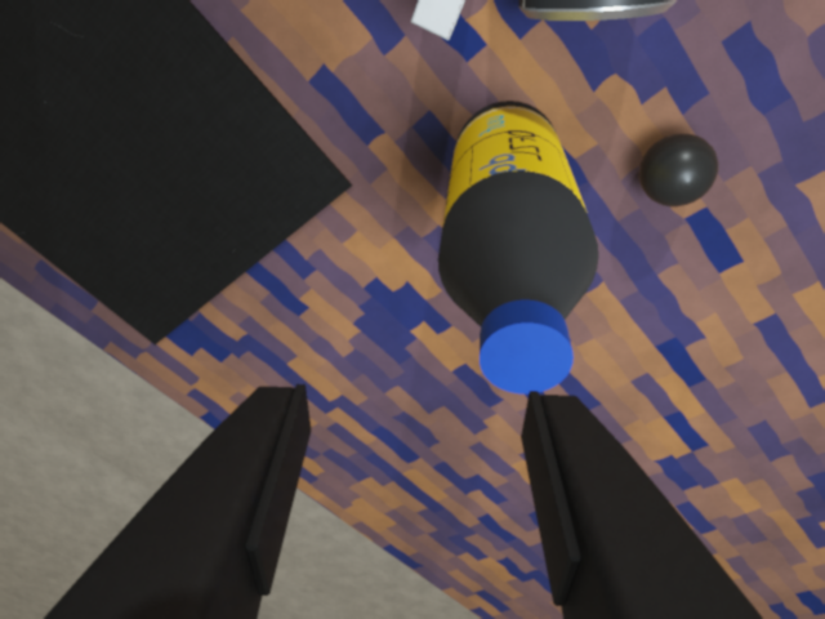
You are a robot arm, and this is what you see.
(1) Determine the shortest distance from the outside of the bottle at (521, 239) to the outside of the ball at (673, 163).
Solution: 4.7 centimetres
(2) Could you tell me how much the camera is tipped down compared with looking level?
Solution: 55 deg
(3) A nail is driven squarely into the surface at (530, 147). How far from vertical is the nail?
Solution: 90 deg
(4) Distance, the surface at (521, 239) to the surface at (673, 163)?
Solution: 16.1 centimetres
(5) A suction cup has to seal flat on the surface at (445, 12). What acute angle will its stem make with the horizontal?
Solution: 90 deg
